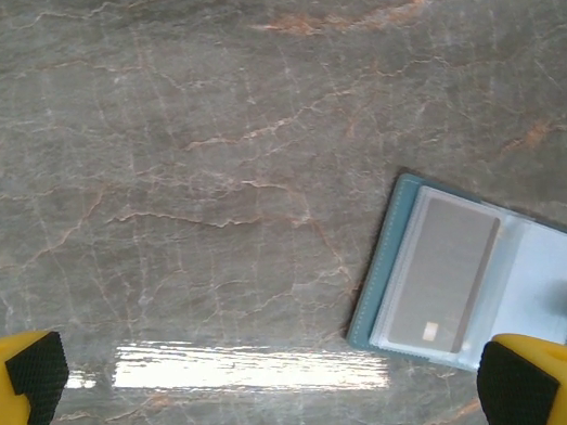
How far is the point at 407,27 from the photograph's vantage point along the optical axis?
0.233 metres

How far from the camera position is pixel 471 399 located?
285mm

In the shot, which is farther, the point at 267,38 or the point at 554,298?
the point at 554,298

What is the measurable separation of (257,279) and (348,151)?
3.37 inches

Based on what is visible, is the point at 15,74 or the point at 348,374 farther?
the point at 348,374

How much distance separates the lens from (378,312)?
0.247 metres

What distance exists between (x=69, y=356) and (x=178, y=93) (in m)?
0.141

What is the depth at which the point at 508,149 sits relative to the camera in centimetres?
26.4

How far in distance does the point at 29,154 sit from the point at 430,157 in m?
0.212

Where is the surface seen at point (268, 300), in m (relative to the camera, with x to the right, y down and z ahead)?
(-0.008, 0.048, 0.235)

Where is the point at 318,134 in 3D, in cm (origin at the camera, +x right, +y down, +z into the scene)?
(1.9, -4.2, 22.9)

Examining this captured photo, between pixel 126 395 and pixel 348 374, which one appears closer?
pixel 126 395

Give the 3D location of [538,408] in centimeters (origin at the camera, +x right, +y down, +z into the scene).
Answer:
(4.5, 3.5, 7.8)

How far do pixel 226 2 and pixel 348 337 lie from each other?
0.634ft

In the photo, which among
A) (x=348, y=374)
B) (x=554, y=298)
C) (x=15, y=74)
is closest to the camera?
(x=15, y=74)

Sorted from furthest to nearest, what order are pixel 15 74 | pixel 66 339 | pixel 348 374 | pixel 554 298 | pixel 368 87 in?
pixel 554 298 > pixel 348 374 > pixel 368 87 > pixel 66 339 > pixel 15 74

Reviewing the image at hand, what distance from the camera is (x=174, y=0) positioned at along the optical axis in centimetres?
19.8

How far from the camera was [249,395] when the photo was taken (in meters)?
0.241

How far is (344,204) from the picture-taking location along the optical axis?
0.239 m

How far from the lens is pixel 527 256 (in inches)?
10.51

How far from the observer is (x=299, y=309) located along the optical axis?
24.1 cm

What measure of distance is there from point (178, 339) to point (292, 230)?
8.3 centimetres

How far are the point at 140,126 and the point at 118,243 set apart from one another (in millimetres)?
59
